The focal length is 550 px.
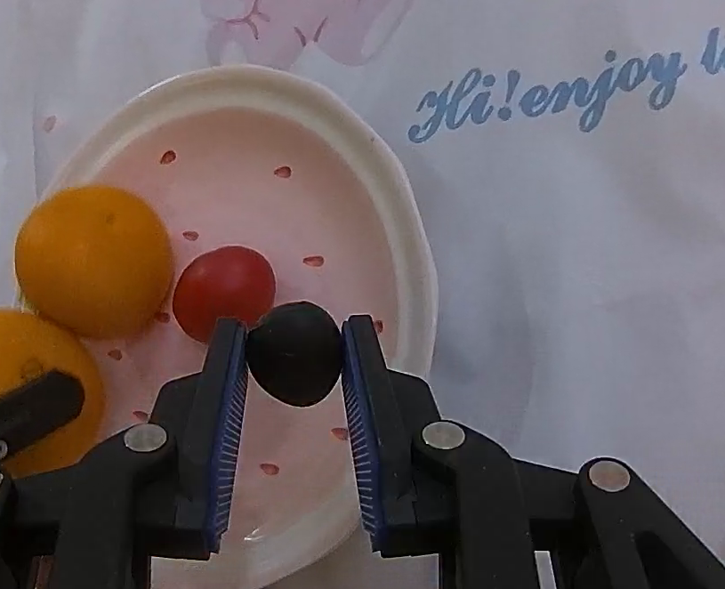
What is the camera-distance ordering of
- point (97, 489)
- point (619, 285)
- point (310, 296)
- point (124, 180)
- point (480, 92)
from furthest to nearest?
point (124, 180) → point (310, 296) → point (480, 92) → point (619, 285) → point (97, 489)

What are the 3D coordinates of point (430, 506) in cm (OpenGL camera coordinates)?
(1.0, -3.0, -7.3)

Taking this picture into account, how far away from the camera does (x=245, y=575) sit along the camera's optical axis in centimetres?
15.9

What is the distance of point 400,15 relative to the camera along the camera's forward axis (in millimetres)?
187

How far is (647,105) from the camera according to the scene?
0.150 meters

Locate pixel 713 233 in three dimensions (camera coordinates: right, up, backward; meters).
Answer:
(0.105, 0.013, -0.139)

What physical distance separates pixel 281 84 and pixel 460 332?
105 millimetres

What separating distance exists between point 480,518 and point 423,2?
0.180 meters

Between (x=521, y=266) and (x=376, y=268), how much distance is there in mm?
46

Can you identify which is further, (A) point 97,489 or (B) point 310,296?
(B) point 310,296

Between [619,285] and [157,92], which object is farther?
[157,92]

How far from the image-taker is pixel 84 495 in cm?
6.6

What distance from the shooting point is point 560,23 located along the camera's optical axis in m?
0.163

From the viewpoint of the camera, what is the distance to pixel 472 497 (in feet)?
0.228

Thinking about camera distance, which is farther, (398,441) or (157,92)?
(157,92)

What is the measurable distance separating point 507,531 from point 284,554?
11.6cm

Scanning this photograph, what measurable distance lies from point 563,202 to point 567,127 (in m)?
0.024

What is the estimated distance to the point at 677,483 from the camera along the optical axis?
134mm

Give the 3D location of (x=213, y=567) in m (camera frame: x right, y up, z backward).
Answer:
(-0.047, -0.095, -0.166)

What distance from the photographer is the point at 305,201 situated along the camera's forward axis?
197 mm

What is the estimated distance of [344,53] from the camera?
0.196 m

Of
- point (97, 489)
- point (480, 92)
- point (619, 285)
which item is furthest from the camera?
point (480, 92)

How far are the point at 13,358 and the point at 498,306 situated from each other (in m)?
0.162
